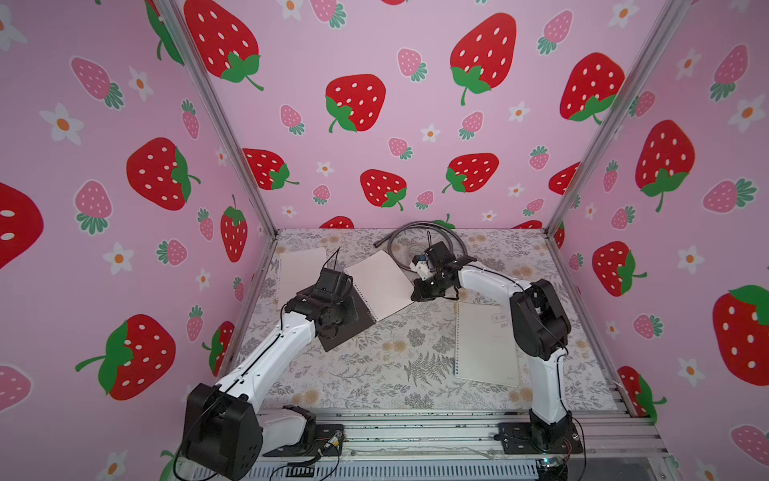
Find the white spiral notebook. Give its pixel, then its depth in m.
(477, 348), 1.008 m
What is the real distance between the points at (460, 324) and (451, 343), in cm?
7.7
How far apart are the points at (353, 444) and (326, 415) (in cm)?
11.3
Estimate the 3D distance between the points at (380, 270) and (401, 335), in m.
0.279
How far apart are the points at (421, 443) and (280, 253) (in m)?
0.831
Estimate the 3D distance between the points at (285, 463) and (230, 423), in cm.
44.3
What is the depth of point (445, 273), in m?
0.747
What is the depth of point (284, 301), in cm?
102.9
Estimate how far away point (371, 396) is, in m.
0.827
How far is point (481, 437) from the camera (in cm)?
77.0
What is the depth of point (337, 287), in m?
0.666
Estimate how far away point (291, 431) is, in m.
0.623
